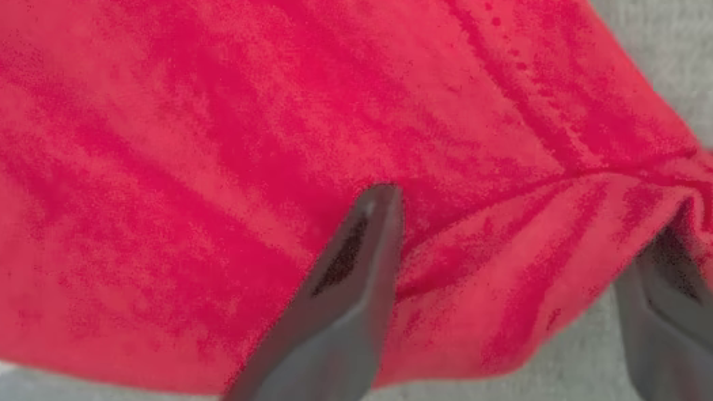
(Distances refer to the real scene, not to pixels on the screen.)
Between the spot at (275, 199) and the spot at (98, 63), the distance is 3.9 centimeters.
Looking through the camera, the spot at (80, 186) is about 13.3 centimeters away.
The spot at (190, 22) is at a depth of 11.4 centimeters.
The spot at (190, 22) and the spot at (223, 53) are 0.7 centimeters apart.
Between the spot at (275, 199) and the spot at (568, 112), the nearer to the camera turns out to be the spot at (568, 112).
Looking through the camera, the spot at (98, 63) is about 12.2 centimeters away.
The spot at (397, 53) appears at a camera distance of 10.4 centimeters.
